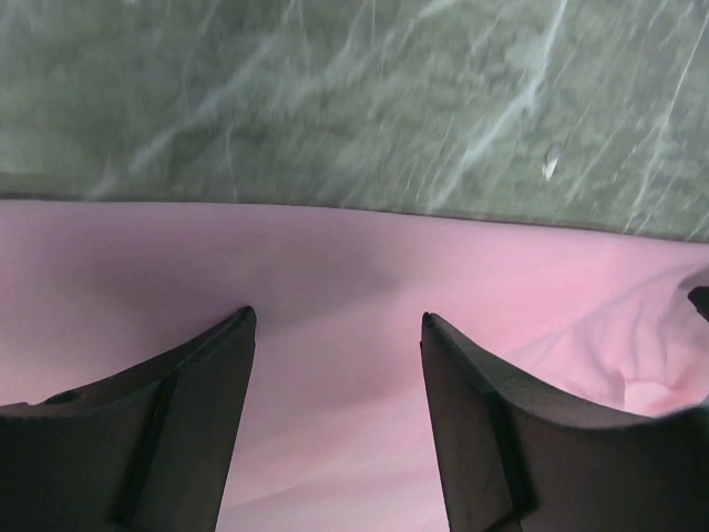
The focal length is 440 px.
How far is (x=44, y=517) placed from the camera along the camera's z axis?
0.056m

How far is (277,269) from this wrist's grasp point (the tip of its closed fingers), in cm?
2.7

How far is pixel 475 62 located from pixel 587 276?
0.155 meters

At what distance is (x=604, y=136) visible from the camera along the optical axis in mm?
211

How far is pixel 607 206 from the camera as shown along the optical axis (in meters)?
0.239

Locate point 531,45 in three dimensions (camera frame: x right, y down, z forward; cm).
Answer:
(6.8, -8.5, 16.4)

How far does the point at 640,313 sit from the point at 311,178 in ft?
0.920

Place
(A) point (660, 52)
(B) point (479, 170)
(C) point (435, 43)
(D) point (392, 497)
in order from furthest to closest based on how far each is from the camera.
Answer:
(D) point (392, 497)
(A) point (660, 52)
(B) point (479, 170)
(C) point (435, 43)

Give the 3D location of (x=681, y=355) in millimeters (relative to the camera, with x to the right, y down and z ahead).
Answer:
(290, 76, 377)

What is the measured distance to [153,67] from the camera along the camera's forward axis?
0.352ft

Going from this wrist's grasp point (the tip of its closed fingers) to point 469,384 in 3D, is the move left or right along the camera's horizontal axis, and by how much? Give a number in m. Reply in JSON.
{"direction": "right", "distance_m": 0.030}

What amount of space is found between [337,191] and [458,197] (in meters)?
0.057

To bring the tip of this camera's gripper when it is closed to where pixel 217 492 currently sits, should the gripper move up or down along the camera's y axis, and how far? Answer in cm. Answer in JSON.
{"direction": "down", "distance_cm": 4.2}

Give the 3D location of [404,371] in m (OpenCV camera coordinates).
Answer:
(0.025, 0.049, 0.205)

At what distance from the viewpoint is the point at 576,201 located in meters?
0.222

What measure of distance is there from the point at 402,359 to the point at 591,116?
0.143 metres

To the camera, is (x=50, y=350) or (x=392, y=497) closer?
(x=50, y=350)

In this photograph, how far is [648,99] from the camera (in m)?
0.216

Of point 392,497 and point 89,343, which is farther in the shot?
point 392,497

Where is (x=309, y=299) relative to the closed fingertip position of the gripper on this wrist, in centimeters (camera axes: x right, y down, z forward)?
(-1.0, -0.6, 1.3)

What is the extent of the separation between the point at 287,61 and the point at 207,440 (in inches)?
4.09

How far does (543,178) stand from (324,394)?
140 millimetres

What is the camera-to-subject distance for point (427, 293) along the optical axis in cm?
19.1

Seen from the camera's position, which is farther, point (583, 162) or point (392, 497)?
point (392, 497)

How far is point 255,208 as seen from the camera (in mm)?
137

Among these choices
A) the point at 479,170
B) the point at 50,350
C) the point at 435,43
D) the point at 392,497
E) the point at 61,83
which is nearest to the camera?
the point at 61,83

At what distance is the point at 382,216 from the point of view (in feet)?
0.535
